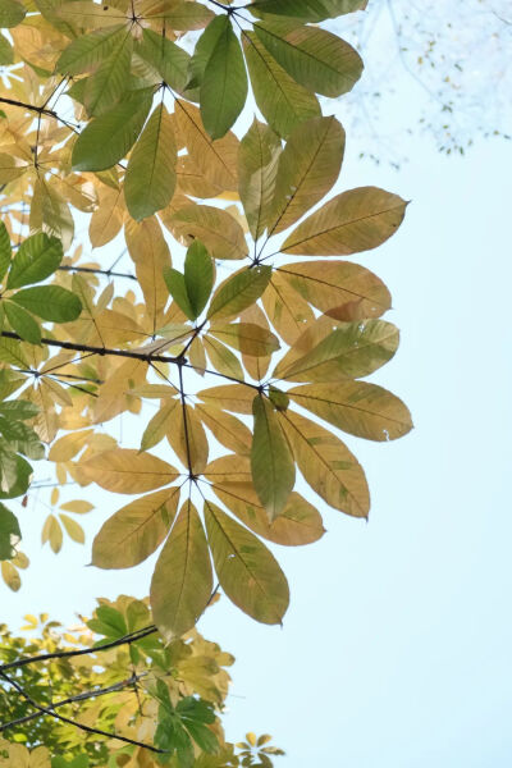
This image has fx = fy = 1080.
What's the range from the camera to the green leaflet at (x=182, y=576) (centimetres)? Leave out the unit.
139.2
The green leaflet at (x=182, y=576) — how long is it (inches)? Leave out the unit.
7.1
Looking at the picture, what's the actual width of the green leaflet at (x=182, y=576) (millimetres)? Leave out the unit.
75
